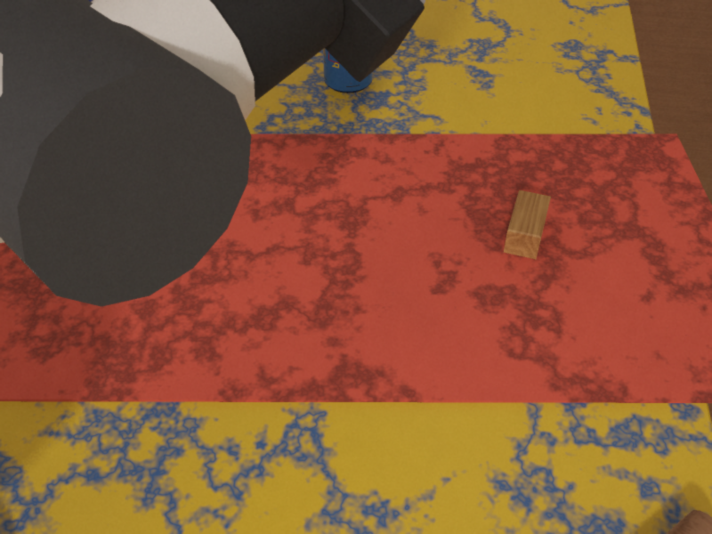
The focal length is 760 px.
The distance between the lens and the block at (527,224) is 24.7 in.
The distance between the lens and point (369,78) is 32.1 in.
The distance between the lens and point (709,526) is 17.7 in.
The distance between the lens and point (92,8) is 12.2 in.
